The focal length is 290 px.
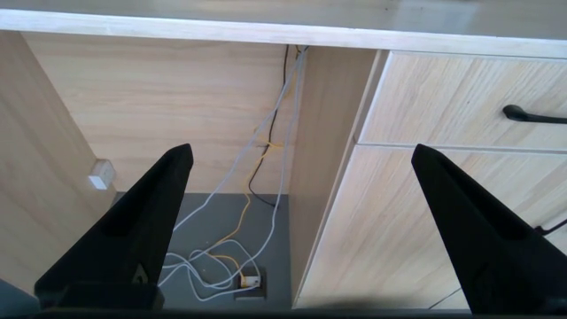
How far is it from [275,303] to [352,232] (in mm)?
613

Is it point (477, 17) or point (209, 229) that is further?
point (209, 229)

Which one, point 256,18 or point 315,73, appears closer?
point 256,18

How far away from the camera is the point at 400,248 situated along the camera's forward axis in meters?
0.61

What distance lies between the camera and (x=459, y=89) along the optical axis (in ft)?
1.03

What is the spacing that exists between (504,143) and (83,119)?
44.57 inches

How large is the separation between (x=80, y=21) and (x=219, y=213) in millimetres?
1028

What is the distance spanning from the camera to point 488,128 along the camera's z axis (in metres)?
0.36

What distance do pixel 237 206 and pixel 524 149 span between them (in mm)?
1011

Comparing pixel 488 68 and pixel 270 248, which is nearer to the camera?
pixel 488 68

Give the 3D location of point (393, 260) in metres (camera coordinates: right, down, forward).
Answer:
(0.242, 0.205, 0.658)

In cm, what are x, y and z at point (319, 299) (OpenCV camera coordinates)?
(10.1, 38.1, 86.1)

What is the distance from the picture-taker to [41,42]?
0.79 m

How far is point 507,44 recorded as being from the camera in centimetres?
27.6

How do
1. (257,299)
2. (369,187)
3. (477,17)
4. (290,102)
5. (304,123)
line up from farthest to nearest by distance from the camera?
(257,299), (290,102), (304,123), (369,187), (477,17)

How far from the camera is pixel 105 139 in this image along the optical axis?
3.450ft

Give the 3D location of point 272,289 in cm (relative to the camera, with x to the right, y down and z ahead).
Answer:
(-4.2, 43.4, 105.7)

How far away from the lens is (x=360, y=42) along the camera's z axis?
269 millimetres

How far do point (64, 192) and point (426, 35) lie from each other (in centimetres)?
108.6

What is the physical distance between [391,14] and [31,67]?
3.147 ft

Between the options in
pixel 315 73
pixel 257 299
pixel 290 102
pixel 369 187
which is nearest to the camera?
pixel 369 187

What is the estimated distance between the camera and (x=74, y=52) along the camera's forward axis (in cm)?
81.1

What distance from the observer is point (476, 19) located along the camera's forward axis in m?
0.29
